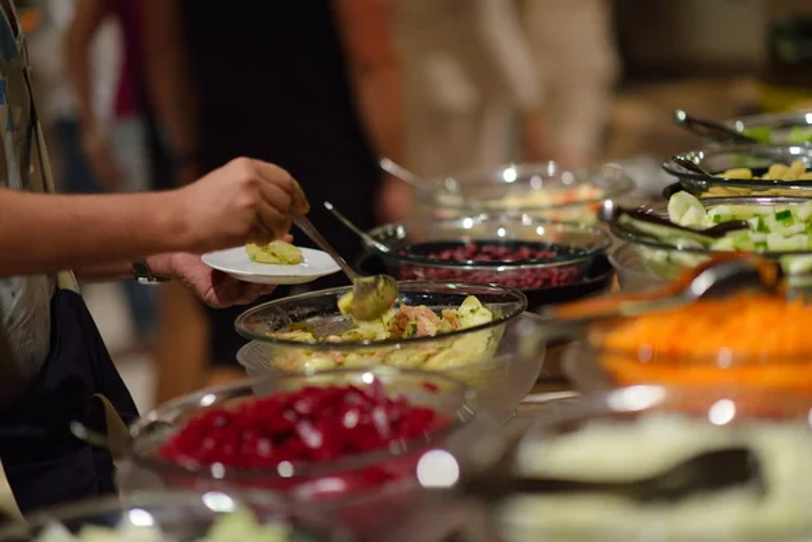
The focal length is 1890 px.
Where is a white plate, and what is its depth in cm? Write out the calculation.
Position in the image: (269, 270)
Edge pixels: (203, 262), (339, 270)
Span in pixels = sqrt((339 - 203)^2 + (270 - 262)^2) = 136 px
Physical span: about 14.4 cm
Distance = focal length * physical span / span in pixels = 1890 * 14.4 / 136 = 200.1 cm
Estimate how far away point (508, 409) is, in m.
1.809
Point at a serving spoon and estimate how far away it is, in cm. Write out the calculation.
Position in the image: (662, 222)
Edge pixels: (598, 213), (747, 228)
Span in pixels = sqrt((747 - 598)^2 + (228 - 213)^2) = 150 px
Physical span: about 15.4 cm
Distance = focal length * physical span / span in pixels = 1890 * 15.4 / 150 = 194.0 cm
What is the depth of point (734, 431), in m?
1.512
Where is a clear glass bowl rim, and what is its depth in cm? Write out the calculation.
Position in the image: (306, 468)
Edge pixels: (133, 449), (477, 408)
Span in pixels = sqrt((477 - 133)^2 + (449 - 408)^2) = 346 px
Physical span: about 27.6 cm
Distance = focal length * physical span / span in pixels = 1890 * 27.6 / 346 = 150.8 cm
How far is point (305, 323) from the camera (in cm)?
196.4
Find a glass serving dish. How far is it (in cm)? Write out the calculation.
Position in the image: (452, 352)
Edge pixels: (238, 331), (542, 350)
Span in pixels = sqrt((542 - 238)^2 + (350 - 331)^2) = 305 px
Physical span: about 29.0 cm
Distance = focal length * physical span / span in pixels = 1890 * 29.0 / 305 = 179.7 cm
